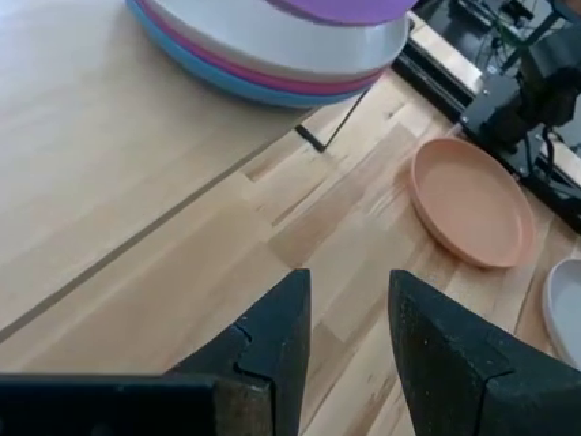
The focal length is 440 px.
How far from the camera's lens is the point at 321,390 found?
36.6 centimetres

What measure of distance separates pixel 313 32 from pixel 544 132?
1.612 ft

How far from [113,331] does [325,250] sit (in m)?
0.205

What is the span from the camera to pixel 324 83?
25.8 centimetres

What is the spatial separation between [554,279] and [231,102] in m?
0.483

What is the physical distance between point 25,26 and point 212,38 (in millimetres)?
112

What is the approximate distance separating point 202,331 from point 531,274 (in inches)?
16.39

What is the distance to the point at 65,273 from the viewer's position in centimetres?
19.9

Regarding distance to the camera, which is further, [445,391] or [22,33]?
[22,33]

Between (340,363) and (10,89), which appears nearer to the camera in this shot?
(10,89)

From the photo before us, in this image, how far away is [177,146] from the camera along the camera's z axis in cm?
25.4

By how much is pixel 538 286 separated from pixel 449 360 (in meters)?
0.546

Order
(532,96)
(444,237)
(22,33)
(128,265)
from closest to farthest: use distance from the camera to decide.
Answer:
(22,33) < (128,265) < (444,237) < (532,96)

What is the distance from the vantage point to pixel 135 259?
36.6cm

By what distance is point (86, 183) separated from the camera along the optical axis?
0.224m

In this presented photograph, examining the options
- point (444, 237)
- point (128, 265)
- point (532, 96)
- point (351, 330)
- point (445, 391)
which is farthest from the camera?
point (532, 96)

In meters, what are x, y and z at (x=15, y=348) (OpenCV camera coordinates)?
(-0.185, 0.088, 0.306)

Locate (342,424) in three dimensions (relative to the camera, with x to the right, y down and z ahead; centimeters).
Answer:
(4.2, 16.8, 35.8)

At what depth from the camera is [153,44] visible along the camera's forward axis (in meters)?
0.287

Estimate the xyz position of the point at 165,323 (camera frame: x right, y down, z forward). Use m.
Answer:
(-0.097, 0.082, 0.349)

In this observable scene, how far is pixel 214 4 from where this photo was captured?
28.6 cm

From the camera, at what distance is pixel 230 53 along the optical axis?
24.2 cm

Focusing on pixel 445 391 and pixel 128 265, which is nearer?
pixel 445 391
